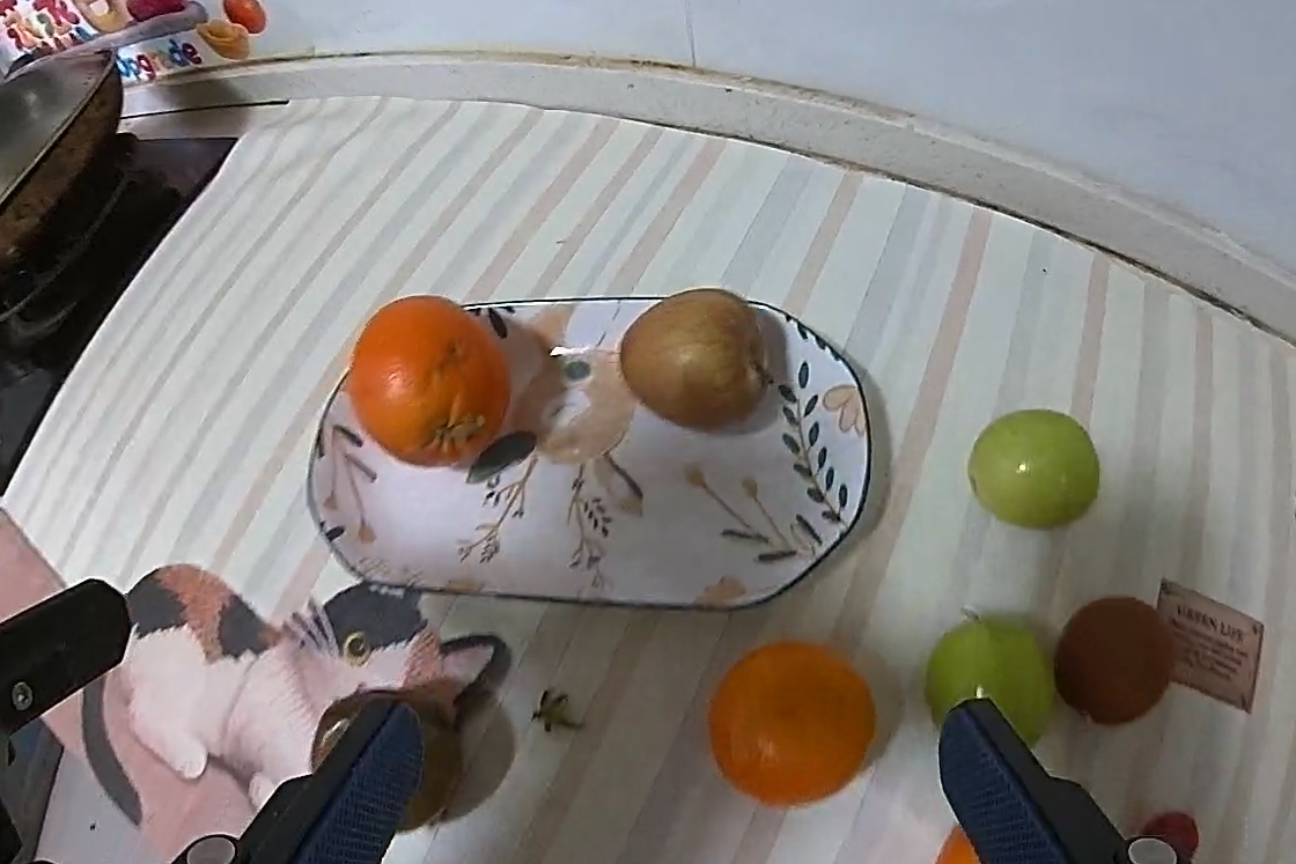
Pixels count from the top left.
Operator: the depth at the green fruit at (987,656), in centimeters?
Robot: 25.3 centimeters
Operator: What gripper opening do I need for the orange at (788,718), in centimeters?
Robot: 6.3 centimeters
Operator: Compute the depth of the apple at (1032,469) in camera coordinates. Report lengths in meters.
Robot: 0.280 meters
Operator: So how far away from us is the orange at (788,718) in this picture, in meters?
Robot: 0.250 meters
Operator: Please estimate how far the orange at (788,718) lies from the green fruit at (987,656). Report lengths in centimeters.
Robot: 8.1 centimeters
